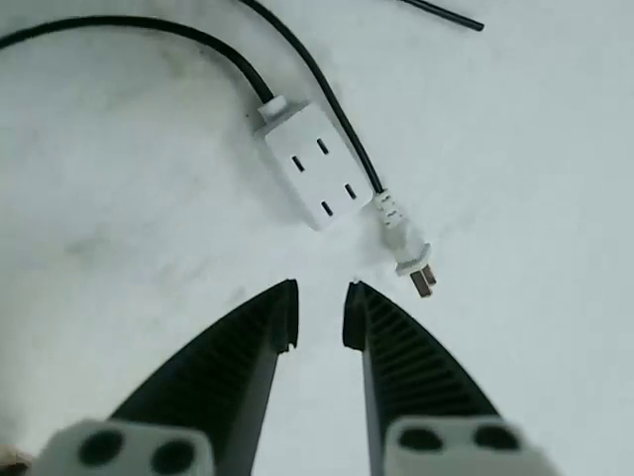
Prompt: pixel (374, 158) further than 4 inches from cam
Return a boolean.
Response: True

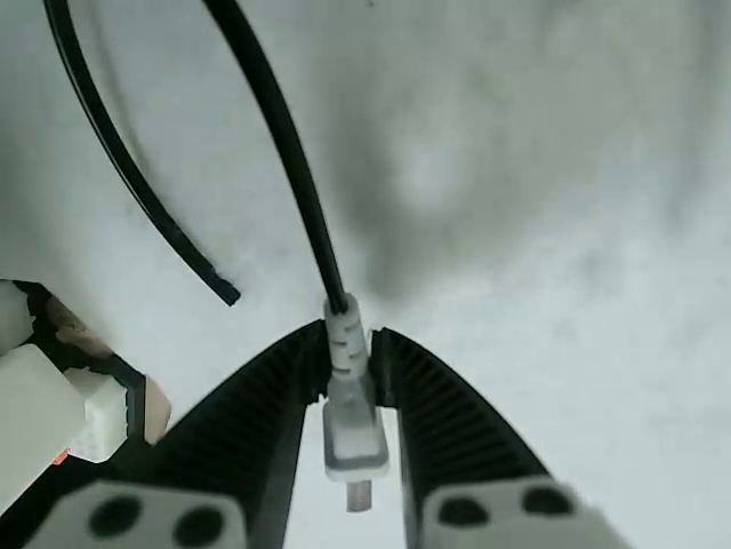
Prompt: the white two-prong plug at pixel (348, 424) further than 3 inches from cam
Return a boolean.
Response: True

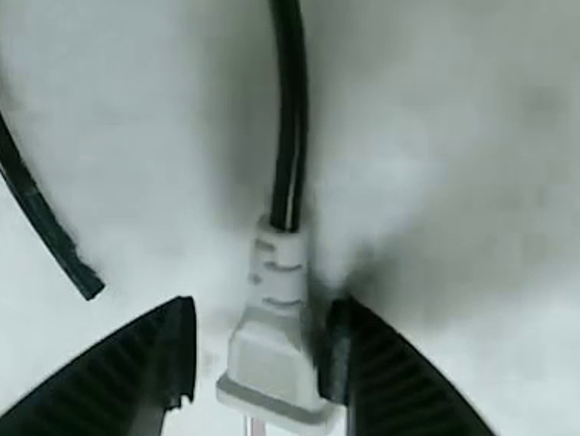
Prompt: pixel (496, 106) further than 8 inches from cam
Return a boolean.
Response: False

